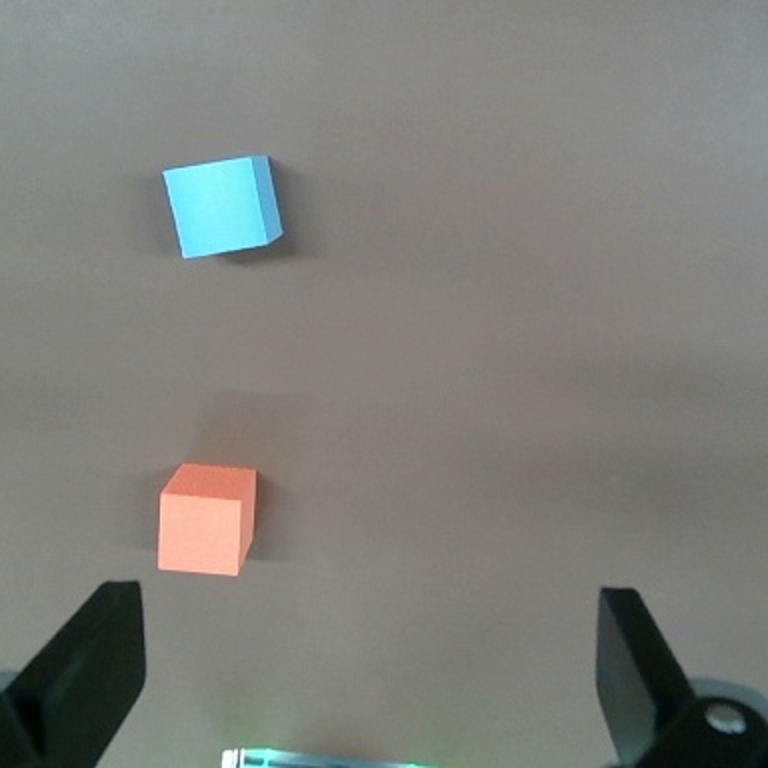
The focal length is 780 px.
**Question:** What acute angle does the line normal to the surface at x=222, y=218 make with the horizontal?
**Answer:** 87 deg

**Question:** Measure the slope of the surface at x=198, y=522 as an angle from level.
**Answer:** 1 deg

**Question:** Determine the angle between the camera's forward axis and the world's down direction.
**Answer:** 18 deg

